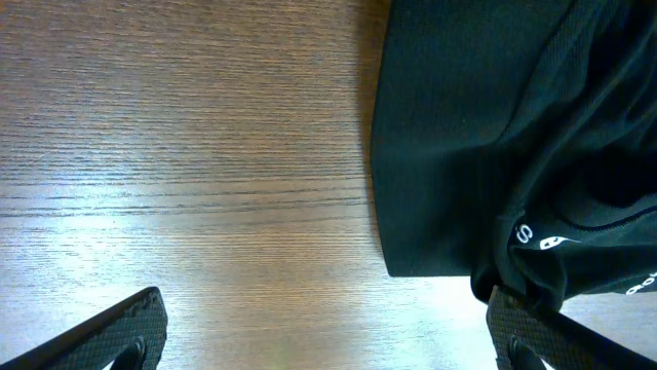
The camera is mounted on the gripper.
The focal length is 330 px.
the small white logo at [550, 242] left/right from fingers: Right: 0.107 meters.
lateral and vertical end effector move to the black garment at [514, 127]: Right: 0.079 meters; up: 0.033 meters.
TCP to the small white logo at [550, 242] along tool axis: 0.061 meters.
